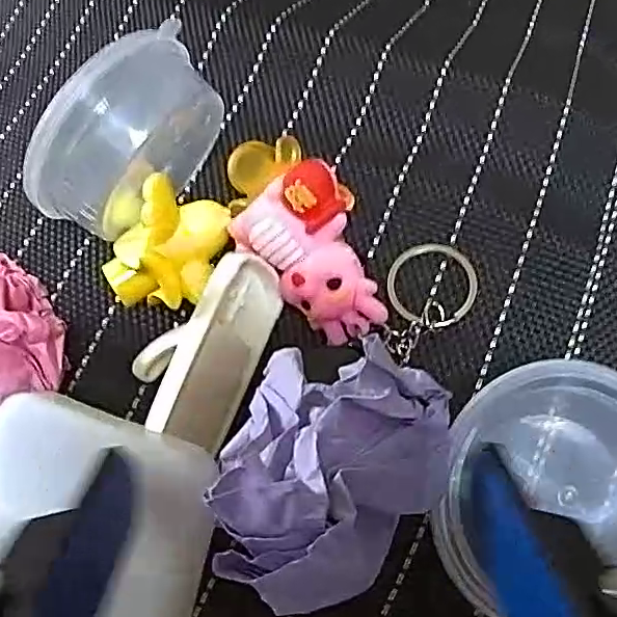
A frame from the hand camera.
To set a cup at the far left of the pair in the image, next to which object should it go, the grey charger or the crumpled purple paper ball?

The grey charger.

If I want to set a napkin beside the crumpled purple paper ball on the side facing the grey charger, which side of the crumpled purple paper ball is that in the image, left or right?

Left.

